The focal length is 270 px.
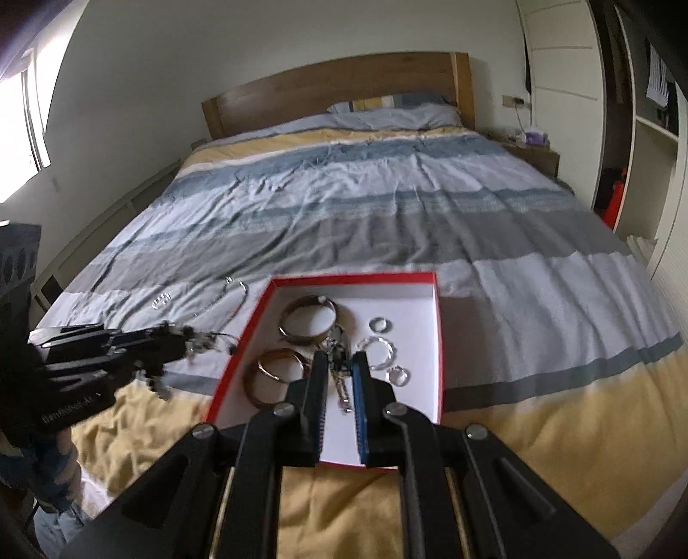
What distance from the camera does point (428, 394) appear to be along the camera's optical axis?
221mm

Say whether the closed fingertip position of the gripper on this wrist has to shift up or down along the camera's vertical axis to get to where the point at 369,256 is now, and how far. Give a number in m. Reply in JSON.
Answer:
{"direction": "up", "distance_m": 0.085}

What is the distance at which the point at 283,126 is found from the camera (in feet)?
4.244

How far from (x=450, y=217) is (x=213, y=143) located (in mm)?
1605

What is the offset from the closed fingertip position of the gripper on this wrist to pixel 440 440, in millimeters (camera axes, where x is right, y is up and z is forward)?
(29, -8, -64)

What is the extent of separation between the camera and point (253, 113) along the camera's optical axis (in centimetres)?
146.4

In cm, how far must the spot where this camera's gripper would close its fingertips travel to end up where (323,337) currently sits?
15.4

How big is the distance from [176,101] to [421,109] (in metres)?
1.856

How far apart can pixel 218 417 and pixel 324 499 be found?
0.128 m

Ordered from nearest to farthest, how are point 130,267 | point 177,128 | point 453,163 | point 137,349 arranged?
point 137,349
point 130,267
point 453,163
point 177,128

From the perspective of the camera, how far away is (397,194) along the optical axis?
537 millimetres

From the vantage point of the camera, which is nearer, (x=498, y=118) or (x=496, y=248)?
(x=496, y=248)

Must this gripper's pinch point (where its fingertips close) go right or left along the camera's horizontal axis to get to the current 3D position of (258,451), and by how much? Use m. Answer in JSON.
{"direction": "left", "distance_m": 0.024}

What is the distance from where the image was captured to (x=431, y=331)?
0.886 feet

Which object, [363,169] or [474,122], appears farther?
[474,122]

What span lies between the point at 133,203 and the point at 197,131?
30.07 inches

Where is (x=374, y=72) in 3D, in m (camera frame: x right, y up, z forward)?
(0.213, 1.340, 1.209)

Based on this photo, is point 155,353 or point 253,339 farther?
point 253,339

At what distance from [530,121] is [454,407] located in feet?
6.690

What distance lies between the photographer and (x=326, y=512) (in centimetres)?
15.6

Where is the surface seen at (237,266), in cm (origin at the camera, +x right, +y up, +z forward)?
(-18.1, 4.1, 43.7)

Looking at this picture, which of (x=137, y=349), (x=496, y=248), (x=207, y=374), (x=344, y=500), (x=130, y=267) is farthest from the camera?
(x=130, y=267)

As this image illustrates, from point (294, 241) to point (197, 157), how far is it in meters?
1.346

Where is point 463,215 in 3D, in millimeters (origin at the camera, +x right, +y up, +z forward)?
(224, 135, 430)

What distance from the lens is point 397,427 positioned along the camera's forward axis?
72 millimetres

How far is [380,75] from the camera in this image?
121.7 cm

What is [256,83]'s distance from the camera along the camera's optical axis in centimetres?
131.6
